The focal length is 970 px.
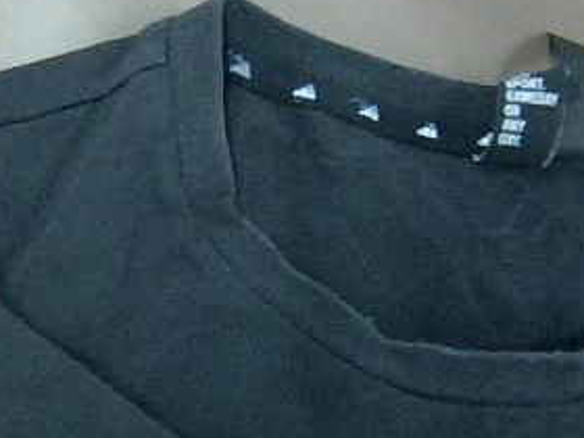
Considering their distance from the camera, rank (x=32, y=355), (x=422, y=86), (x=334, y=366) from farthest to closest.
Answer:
1. (x=422, y=86)
2. (x=334, y=366)
3. (x=32, y=355)

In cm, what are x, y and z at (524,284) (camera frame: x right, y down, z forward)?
(7.3, 2.1, 32.3)

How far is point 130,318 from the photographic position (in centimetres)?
27.3

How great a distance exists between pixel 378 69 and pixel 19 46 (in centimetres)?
11.5

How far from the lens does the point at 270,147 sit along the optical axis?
1.022 ft

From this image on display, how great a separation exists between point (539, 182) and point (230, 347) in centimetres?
12.3

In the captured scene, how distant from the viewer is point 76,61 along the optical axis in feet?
0.964

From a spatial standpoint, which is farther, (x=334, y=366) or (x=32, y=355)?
(x=334, y=366)

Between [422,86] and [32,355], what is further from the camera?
[422,86]

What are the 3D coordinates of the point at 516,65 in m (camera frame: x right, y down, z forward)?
(0.077, -0.053, 0.363)

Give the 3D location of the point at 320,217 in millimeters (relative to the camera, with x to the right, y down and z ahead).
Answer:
(8, 0, 308)

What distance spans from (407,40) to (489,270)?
88 mm

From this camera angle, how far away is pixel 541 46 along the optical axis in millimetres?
370

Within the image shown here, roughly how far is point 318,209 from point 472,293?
5.5cm

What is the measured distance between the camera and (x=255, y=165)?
1.009 ft

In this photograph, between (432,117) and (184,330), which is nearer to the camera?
(184,330)

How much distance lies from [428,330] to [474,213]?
0.146ft

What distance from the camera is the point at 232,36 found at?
1.020ft

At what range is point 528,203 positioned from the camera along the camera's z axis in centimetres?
33.4

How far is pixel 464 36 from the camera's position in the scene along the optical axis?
0.362 metres

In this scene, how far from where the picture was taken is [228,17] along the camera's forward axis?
309 millimetres

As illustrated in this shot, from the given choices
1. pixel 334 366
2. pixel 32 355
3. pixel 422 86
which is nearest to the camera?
pixel 32 355

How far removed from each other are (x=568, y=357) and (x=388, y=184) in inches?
3.01
